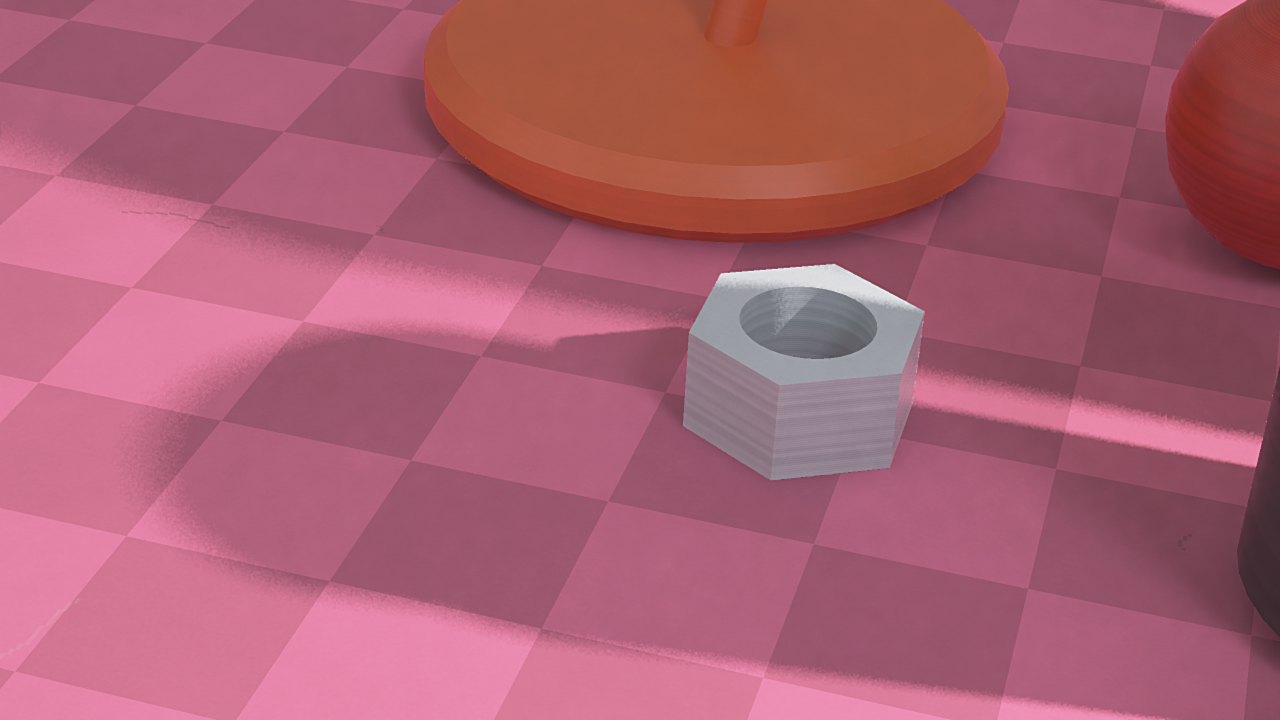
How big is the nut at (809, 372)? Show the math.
True size ≈ 4.1 cm
Endpoints: (687, 357), (914, 386)
Size in pixels = √((914 - 687)² + (386 - 357)²) = 229 px
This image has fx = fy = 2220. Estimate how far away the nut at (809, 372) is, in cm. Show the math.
Depth = focal length · true size / size in pixels = 2220 · 4.1 / 229 = 39.7 cm
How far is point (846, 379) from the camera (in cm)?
38.5
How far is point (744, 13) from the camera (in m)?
0.503
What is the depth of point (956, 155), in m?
0.475
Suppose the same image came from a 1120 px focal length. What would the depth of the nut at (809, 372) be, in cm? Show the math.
Depth = focal length · true size / size in pixels = 1120 · 4.1 / 229 = 20.1 cm
